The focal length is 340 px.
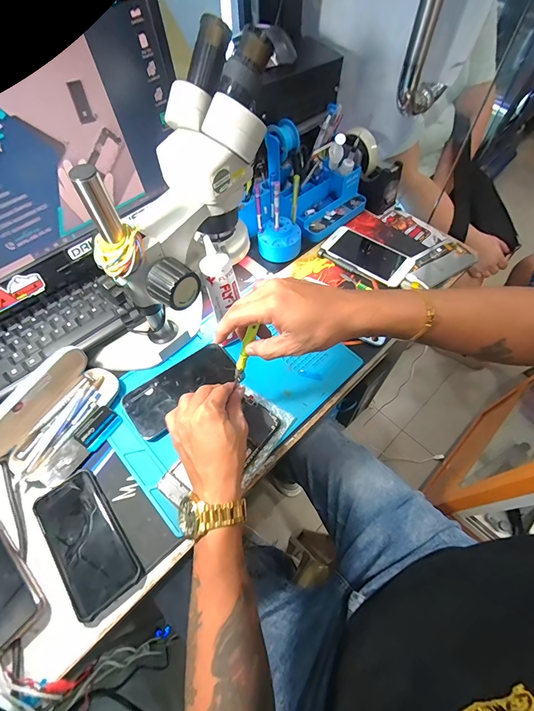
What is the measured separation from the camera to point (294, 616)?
0.492 metres

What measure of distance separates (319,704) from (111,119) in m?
0.760

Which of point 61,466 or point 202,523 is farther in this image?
point 61,466

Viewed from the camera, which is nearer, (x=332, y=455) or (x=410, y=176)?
(x=332, y=455)

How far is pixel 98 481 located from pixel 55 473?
2.04 inches

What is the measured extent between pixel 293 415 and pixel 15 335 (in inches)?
15.72

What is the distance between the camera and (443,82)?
1.864 feet

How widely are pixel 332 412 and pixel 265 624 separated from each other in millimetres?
584

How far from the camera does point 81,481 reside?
423 millimetres

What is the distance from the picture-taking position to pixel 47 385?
0.449 metres

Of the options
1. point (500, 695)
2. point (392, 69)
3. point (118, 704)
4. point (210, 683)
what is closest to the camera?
point (500, 695)

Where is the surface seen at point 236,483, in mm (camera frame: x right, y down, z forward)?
(-31, 134, 355)

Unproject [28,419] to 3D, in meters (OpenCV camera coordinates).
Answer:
(-0.304, 0.083, 0.437)

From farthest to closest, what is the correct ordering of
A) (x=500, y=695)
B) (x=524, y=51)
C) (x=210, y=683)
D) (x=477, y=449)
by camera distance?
(x=524, y=51), (x=477, y=449), (x=210, y=683), (x=500, y=695)

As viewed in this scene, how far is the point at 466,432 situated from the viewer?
3.541ft

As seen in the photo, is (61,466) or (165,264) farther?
(61,466)

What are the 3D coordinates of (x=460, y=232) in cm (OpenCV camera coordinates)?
(48.5, -30.7, 85.3)

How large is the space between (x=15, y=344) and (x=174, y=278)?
0.882 feet

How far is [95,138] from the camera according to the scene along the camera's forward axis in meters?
0.406

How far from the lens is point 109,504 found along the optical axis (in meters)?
0.413

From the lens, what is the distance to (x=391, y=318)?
0.321m

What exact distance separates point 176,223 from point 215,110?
4.75 inches

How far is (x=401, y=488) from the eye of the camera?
562 mm
